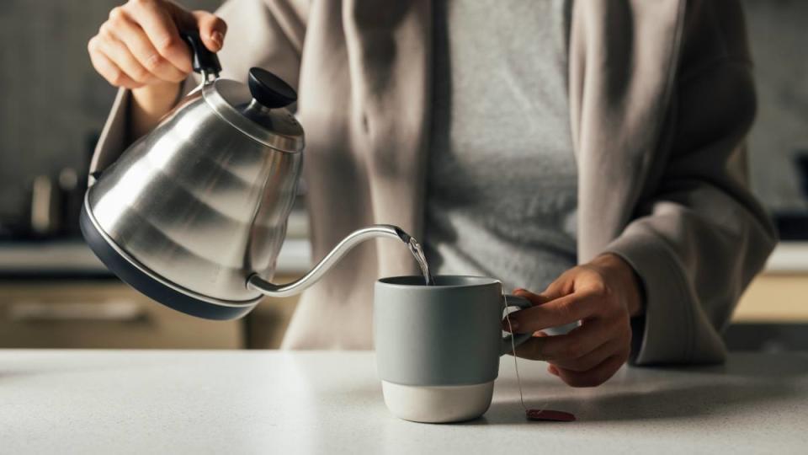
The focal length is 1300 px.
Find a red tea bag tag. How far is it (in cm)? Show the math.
Location: (550, 415)
Edge pixels: (525, 414), (574, 417)
Apparent span = sqrt((574 - 525)^2 + (417 - 414)^2) = 49 px
True span: about 3.2 cm
Depth = focal length * true span / apparent span = 1300 * 3.2 / 49 = 84.9 cm
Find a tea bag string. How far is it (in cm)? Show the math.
Location: (515, 357)
Edge pixels: (500, 283), (530, 409)
Apparent span = sqrt((530 - 500)^2 + (409 - 283)^2) = 130 px
True span: about 9.6 cm
Depth = focal length * true span / apparent span = 1300 * 9.6 / 130 = 96.0 cm
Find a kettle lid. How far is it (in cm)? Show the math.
Location: (257, 109)
Edge pixels: (213, 81), (303, 136)
Apparent span = sqrt((303 - 213)^2 + (136 - 81)^2) = 105 px
True span: about 7.2 cm
Depth = focal length * true span / apparent span = 1300 * 7.2 / 105 = 89.1 cm
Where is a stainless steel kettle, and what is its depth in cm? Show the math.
Location: (209, 197)
Edge pixels: (148, 296), (279, 78)
Apparent span = sqrt((279 - 148)^2 + (296 - 78)^2) = 254 px
True span: about 17.1 cm
Depth = focal length * true span / apparent span = 1300 * 17.1 / 254 = 87.5 cm
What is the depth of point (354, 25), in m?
1.191
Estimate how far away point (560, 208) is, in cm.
122.9
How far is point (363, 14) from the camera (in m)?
1.191
